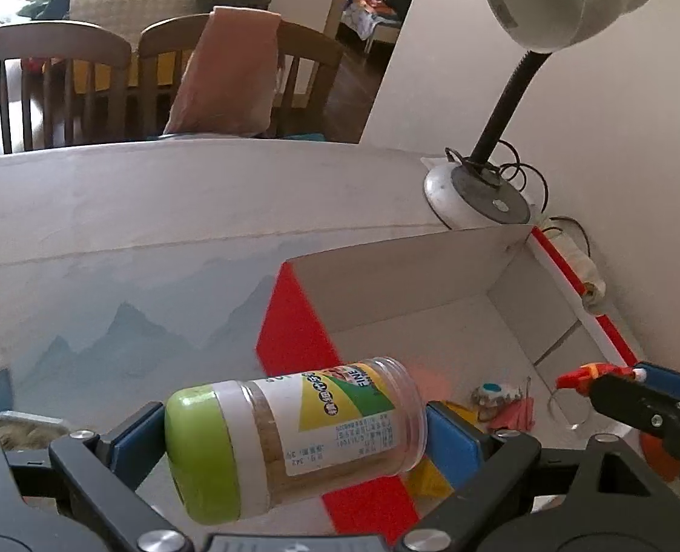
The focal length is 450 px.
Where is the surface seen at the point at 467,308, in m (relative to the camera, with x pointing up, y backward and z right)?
(-0.034, -0.470, 0.137)

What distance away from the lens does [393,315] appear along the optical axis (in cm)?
42.5

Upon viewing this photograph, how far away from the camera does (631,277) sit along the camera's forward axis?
2.060 feet

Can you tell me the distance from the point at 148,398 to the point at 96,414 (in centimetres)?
4.2

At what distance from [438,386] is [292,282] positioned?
0.187 meters

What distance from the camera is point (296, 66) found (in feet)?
3.152

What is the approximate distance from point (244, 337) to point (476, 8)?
850mm

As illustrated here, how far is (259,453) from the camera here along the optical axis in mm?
111

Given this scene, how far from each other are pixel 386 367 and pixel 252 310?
26.4 centimetres

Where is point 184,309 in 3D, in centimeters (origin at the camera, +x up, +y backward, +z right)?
(-2.8, -36.6, -13.1)

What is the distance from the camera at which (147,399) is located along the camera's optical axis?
30.3 centimetres

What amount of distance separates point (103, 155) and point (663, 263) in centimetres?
80.1

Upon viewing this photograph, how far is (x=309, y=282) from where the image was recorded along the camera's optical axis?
320 mm

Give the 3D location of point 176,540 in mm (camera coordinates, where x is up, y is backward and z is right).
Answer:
(-40, -57, -24)

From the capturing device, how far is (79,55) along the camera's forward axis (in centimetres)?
69.3

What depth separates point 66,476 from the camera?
69mm

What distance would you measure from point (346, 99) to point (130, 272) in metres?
2.345

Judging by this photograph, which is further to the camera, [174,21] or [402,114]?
[402,114]

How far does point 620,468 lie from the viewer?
78mm

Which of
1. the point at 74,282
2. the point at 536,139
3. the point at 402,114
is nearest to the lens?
the point at 74,282

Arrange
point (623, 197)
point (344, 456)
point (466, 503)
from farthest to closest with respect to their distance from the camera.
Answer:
point (623, 197)
point (344, 456)
point (466, 503)

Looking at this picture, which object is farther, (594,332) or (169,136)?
(169,136)

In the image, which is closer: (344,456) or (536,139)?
(344,456)
